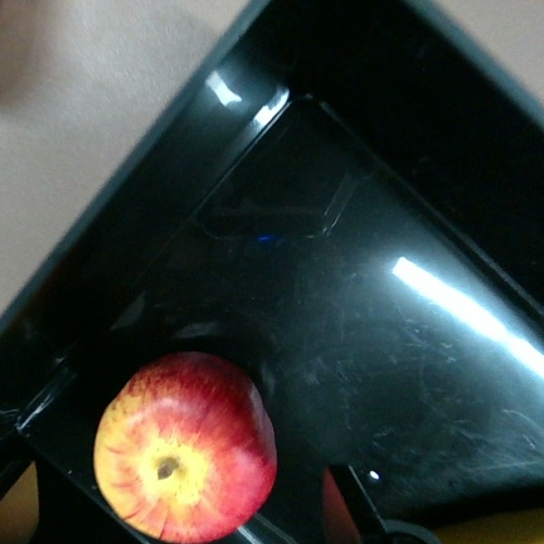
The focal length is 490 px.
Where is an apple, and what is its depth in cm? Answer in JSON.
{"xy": [185, 450], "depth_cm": 17.3}
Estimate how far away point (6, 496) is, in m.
0.129
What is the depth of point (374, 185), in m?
0.213
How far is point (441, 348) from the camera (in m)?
0.221
